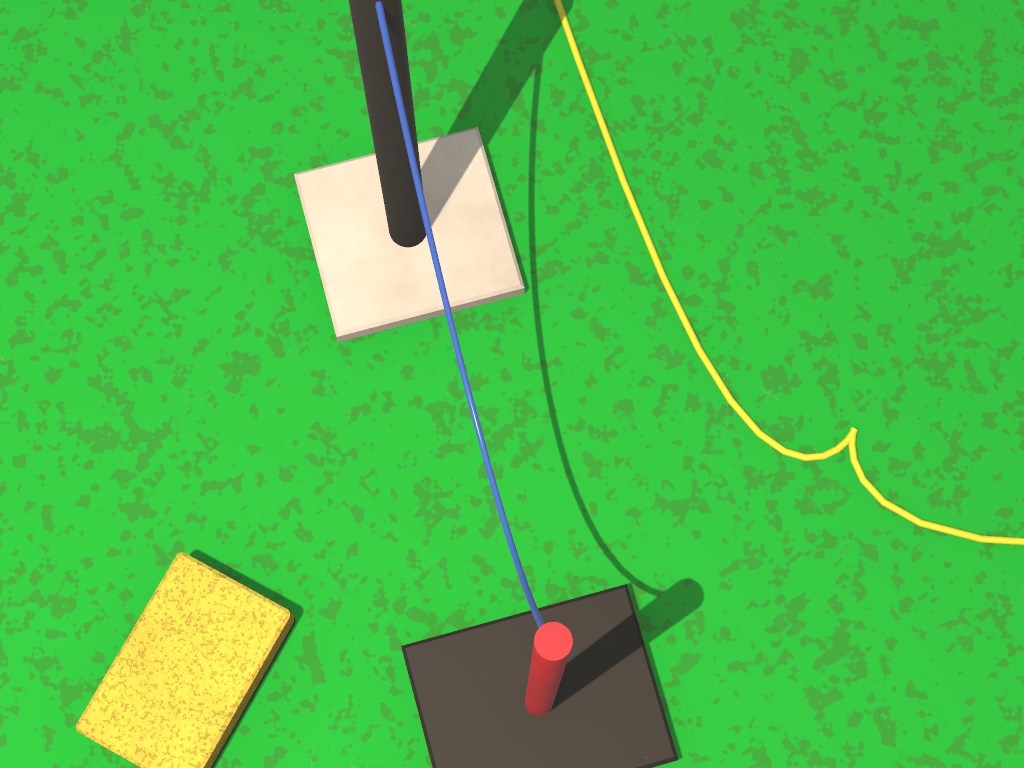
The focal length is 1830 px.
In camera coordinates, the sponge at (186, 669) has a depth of 96.6 cm.
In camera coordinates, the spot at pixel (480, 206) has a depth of 104.9 cm.
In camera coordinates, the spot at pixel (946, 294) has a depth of 105.3 cm.
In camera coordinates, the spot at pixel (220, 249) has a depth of 105.7 cm.
